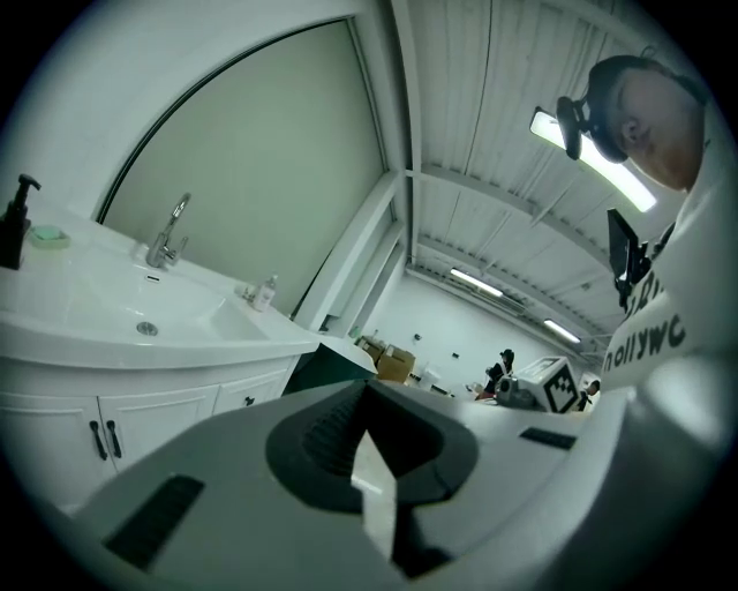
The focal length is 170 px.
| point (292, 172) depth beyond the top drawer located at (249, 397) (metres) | 0.435 |
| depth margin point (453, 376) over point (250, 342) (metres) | 3.459 |
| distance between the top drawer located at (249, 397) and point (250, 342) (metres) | 0.275 |
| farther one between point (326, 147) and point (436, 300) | point (436, 300) |
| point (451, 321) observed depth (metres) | 4.104 |
